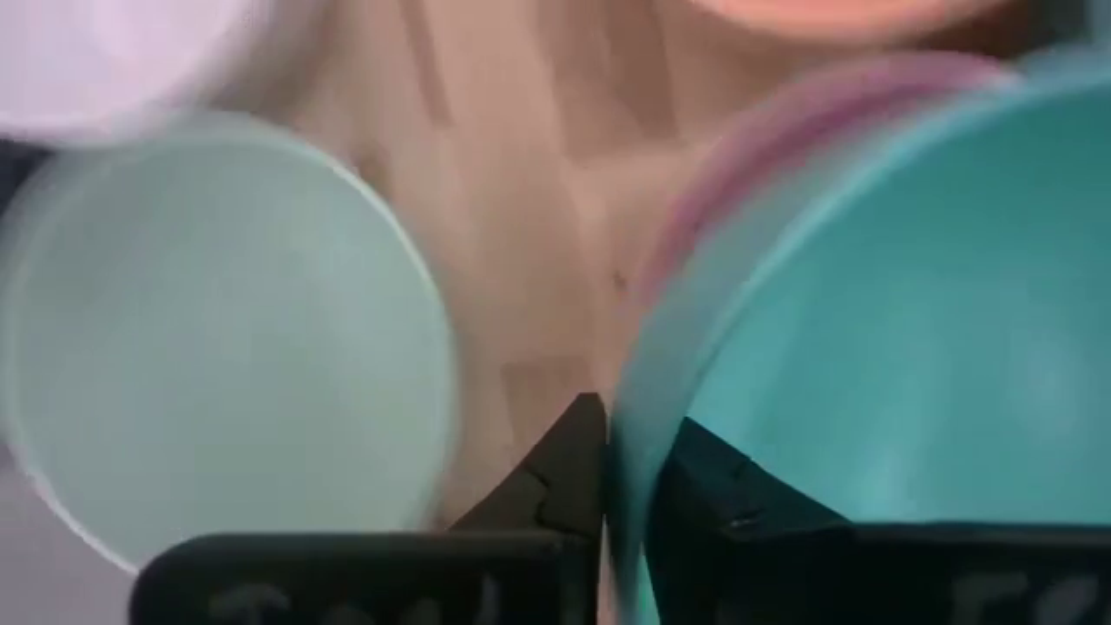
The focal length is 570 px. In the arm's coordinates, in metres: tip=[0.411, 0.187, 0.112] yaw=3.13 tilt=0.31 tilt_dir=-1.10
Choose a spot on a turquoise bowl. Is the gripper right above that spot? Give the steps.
Turquoise bowl: pixel (877, 330)
Going straight down, the gripper lands at: (625, 336)
Gap right in the picture: about 0.053 m
Gap up in the picture: about 0.015 m
Picture right, in the arm's axes = (cos(yaw), sin(yaw)) = (cos(3.13), sin(3.13)) = (-1.000, 0.012)
Picture up, in the arm's axes = (-sin(yaw), cos(yaw)) = (-0.012, -1.000)
Move = gap right * picture right + gap up * picture up = 0.053 * (-1.000, 0.012) + 0.015 * (-0.012, -1.000) = (-0.053, -0.014) m
Goal = tip + move = (0.411, 0.187) + (-0.053, -0.014) = (0.358, 0.173) m
Distance to move = sqrt((-0.053)^2 + (-0.014)^2) = 0.055 m
Lined up (within 0.02 m)? 0.055 >= 0.02, so no
